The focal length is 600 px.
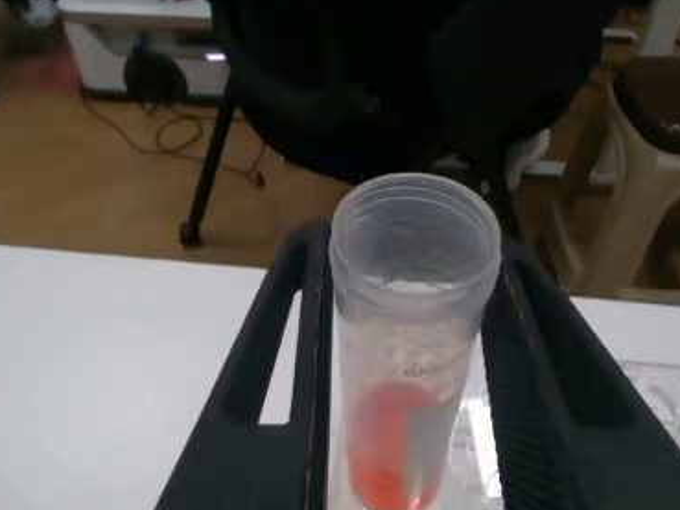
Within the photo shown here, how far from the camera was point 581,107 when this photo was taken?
187.3 cm

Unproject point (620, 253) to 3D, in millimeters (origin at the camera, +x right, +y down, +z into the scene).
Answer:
(493, -3, 1033)

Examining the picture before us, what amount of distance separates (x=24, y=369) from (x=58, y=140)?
5.478 feet

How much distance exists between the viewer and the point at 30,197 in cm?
158.2

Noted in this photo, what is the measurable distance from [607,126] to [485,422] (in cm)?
99.9

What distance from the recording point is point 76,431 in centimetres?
27.6

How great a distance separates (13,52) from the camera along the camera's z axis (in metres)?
2.22

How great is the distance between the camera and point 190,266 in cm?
35.4

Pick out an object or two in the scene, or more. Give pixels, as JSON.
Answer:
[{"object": "little orange-red liquid", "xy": [386, 459]}]

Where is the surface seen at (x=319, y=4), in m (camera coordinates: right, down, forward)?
(-0.023, -0.297, 0.718)

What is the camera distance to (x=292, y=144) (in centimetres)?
97.2

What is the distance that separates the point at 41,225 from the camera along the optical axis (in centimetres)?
149.9

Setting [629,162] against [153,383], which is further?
[629,162]

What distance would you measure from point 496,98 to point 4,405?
680 mm

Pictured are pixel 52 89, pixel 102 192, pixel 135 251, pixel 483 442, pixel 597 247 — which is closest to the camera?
pixel 483 442

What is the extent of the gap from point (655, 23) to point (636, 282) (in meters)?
0.56

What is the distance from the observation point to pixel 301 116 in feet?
2.88

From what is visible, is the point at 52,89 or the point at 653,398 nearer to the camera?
the point at 653,398
